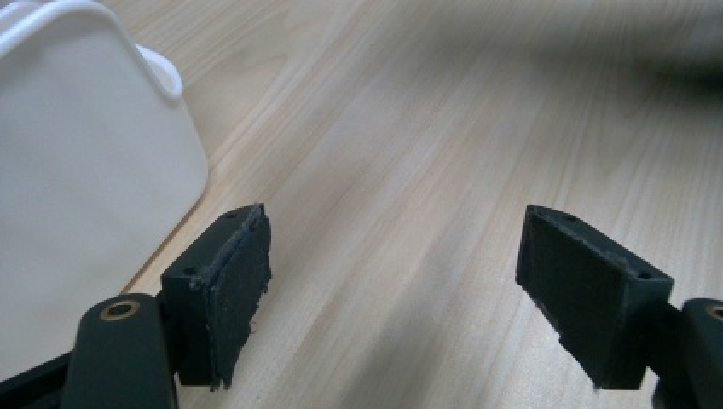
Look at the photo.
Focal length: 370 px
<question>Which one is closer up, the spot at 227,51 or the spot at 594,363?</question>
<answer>the spot at 594,363</answer>
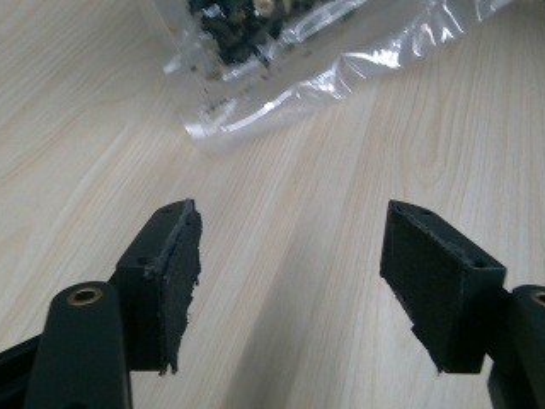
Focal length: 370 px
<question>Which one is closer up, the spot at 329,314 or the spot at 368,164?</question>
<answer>the spot at 329,314</answer>
